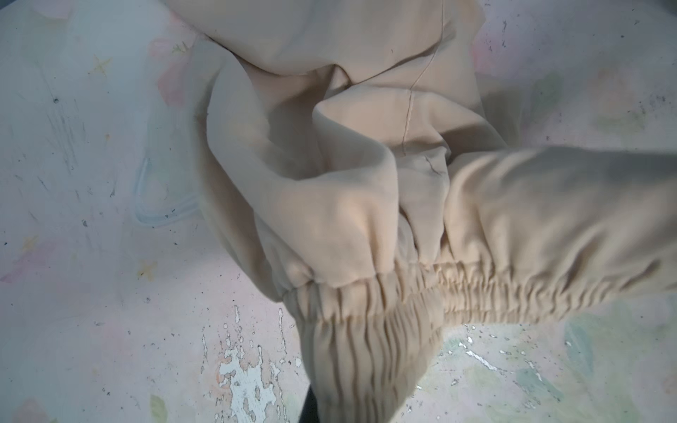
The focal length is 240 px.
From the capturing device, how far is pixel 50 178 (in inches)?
10.12

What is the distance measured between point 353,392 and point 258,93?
25.6 cm

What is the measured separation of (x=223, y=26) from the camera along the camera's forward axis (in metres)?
0.246

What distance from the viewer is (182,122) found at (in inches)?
10.05

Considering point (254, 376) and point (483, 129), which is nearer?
point (483, 129)

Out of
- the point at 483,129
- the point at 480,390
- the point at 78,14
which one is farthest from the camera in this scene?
the point at 78,14

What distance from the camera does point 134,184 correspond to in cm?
25.5

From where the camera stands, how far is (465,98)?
0.233 metres

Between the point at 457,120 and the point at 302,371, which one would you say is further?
the point at 302,371

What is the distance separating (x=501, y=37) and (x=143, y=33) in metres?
0.384

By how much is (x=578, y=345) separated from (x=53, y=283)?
54.7 centimetres

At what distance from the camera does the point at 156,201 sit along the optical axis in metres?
0.253

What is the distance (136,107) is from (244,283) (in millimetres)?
214

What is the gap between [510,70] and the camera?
247mm

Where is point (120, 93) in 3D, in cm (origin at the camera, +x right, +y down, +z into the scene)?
(-22.7, -14.0, 25.9)

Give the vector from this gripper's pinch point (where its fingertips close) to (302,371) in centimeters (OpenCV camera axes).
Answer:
(-2.7, 8.4, 14.8)

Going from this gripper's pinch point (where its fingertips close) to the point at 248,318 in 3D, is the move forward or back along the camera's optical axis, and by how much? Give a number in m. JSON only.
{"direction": "forward", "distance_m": 0.152}

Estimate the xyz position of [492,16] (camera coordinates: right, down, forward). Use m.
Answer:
(0.170, -0.210, 0.250)

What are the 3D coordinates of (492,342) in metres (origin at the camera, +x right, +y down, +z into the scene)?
(0.163, 0.104, 0.237)

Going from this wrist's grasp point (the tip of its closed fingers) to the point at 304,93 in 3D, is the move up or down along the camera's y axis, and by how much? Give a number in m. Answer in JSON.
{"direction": "up", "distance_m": 0.181}

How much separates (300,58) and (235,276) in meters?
0.212

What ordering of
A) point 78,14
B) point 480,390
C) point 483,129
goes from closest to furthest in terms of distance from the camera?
point 483,129 < point 480,390 < point 78,14

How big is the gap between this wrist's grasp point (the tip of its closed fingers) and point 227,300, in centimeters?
18.8

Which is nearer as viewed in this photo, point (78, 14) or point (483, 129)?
point (483, 129)

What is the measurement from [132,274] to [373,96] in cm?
29.3

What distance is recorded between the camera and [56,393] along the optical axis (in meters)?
0.249

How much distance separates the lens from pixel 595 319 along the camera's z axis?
236 mm
